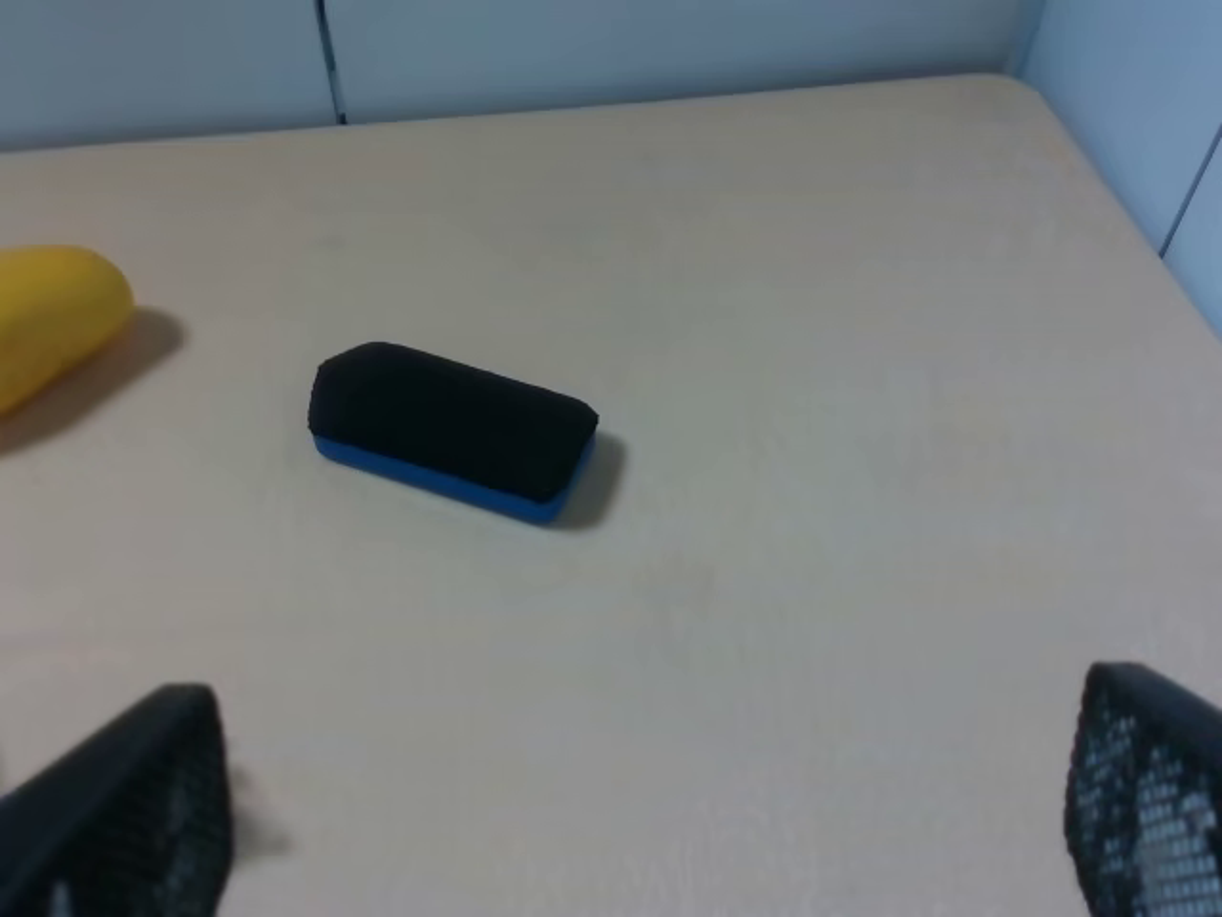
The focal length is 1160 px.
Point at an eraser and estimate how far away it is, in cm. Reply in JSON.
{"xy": [455, 430], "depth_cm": 47.4}
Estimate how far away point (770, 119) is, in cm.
67.8
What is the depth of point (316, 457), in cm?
49.9
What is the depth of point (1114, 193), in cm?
64.8
